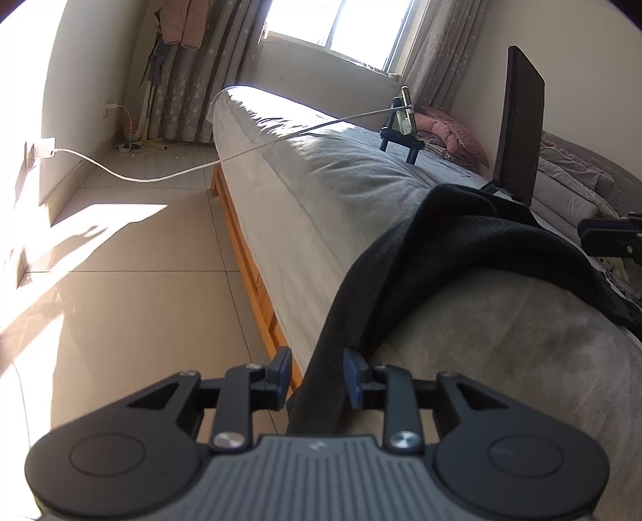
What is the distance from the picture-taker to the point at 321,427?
0.15 m

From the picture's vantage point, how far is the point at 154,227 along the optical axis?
856 mm

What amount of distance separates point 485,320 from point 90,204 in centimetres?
119.4

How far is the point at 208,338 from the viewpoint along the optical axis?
1.926 feet

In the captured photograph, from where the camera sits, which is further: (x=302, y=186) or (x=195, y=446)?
(x=302, y=186)

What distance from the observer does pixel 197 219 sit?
0.96 m

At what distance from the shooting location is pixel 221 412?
7.0cm

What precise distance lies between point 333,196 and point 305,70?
7.028 feet

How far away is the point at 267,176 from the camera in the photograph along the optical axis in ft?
1.14

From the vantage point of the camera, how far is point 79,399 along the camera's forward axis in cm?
36.9

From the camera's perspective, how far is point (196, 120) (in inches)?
62.82

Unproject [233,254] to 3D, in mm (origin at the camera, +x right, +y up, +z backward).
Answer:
(-244, 82, -856)

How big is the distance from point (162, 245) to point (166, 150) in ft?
3.68

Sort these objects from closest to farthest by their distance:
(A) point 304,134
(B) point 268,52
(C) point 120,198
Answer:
(A) point 304,134 < (C) point 120,198 < (B) point 268,52

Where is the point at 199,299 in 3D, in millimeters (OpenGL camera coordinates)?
(-276, -41, -667)

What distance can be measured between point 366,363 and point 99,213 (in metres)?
1.07

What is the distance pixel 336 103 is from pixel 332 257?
7.450 feet

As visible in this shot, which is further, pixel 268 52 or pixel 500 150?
pixel 268 52

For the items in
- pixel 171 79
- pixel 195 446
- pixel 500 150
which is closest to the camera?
pixel 195 446

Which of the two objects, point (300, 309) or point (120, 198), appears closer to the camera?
point (300, 309)

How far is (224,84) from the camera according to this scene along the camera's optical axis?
1541 mm

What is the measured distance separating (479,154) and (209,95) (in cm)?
197.0

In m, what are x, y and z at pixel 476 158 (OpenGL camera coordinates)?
(1.224, 0.951, -1.923)
